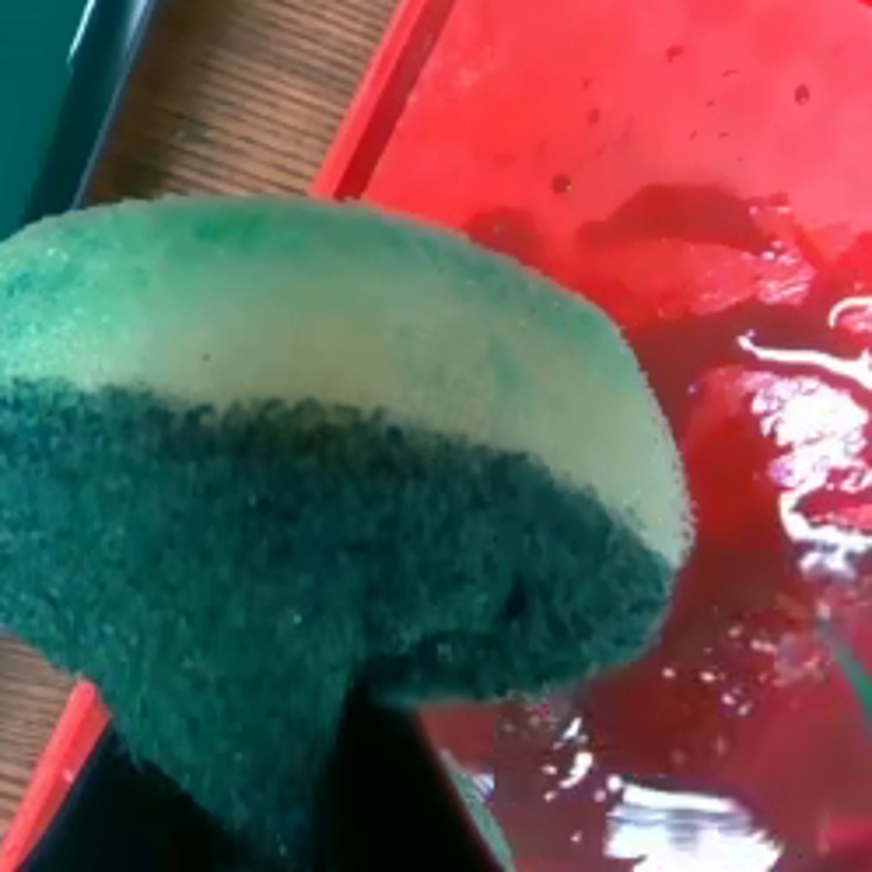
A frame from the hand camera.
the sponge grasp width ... 1.9 inches
